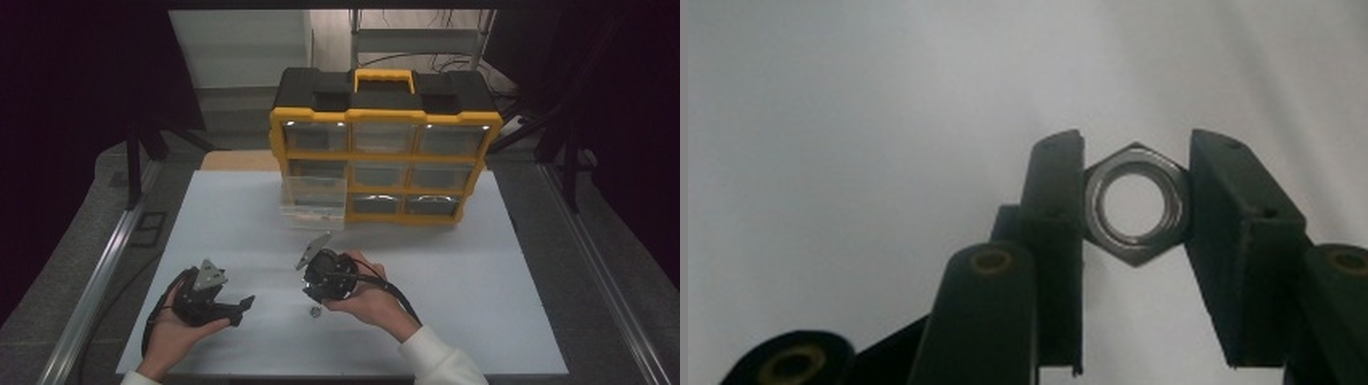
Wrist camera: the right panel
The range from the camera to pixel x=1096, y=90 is 0.18 m.
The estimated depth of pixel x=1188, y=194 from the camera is 0.09 m.
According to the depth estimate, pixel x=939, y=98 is 0.18 m from the camera.
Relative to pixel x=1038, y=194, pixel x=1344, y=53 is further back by 0.09 m.
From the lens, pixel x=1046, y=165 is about 0.09 m away.
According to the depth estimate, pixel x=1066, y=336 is 0.08 m from the camera.
